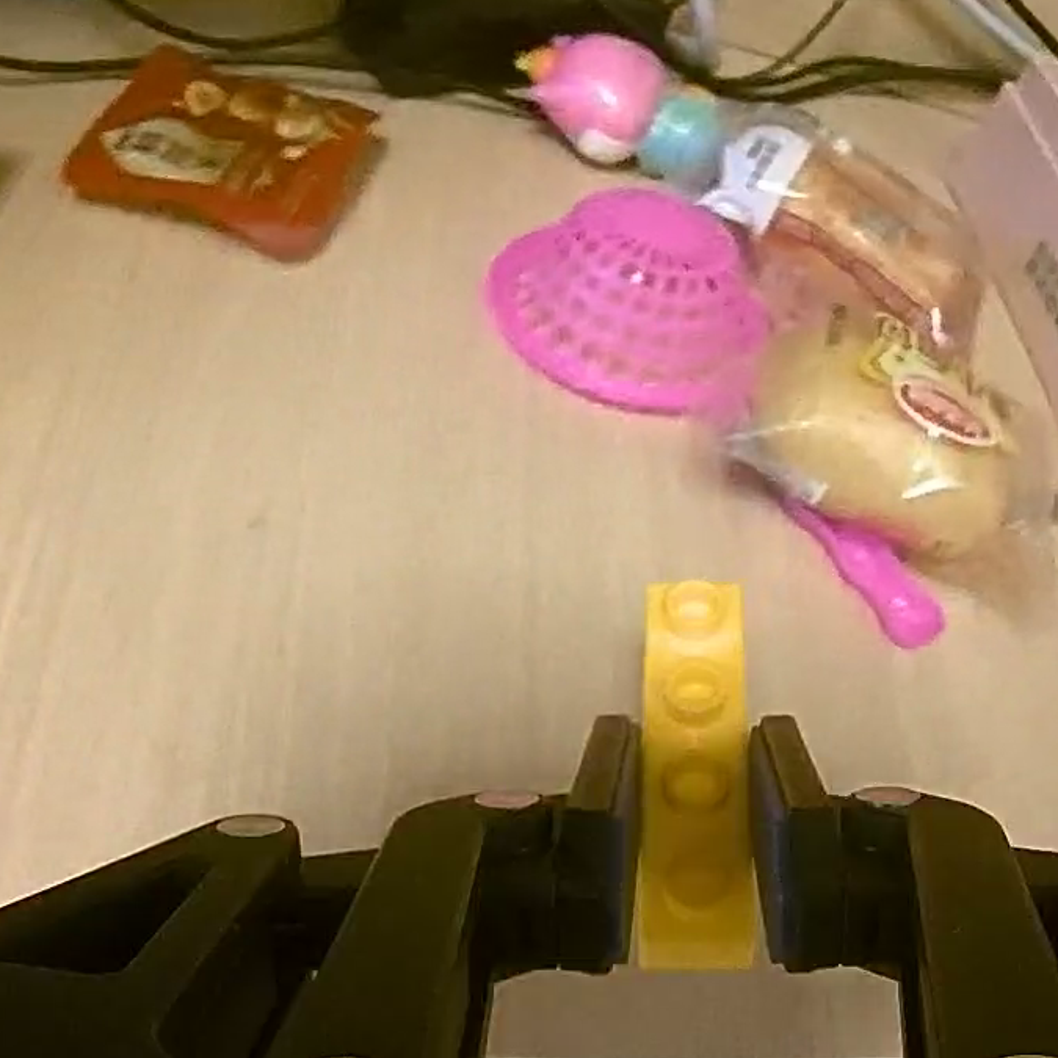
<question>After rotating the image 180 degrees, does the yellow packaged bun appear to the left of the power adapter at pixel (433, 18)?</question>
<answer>yes</answer>
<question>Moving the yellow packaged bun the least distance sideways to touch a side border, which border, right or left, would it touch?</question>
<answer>right</answer>
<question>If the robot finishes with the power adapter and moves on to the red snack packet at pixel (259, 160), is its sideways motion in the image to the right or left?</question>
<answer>left</answer>
